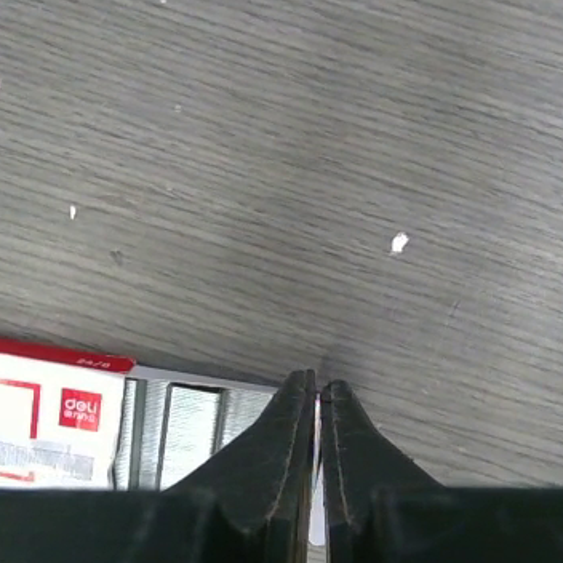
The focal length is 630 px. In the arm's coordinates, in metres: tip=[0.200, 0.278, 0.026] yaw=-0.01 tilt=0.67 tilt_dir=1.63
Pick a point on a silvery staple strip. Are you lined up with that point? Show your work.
Silvery staple strip: pixel (181, 416)
Spot straight below the gripper: (318, 375)
Error right in the image ≈ -0.034 m
Error up in the image ≈ -0.009 m
Image right, in the arm's axes = (cos(yaw), sin(yaw)) = (cos(-0.01), sin(-0.01)) = (1.000, -0.010)
Image up, in the arm's axes = (-sin(yaw), cos(yaw)) = (0.010, 1.000)
Move = error right * image right + error up * image up = -0.034 * (1.000, -0.010) + (-0.009) * (0.010, 1.000) = (-0.034, -0.009) m
Target = tip + move = (0.200, 0.278) + (-0.034, -0.009) = (0.166, 0.269) m
Length of the move = sqrt((-0.034)^2 + (-0.009)^2) = 0.035 m
Lined up (within 0.02 m)? 0.035 >= 0.02, so no
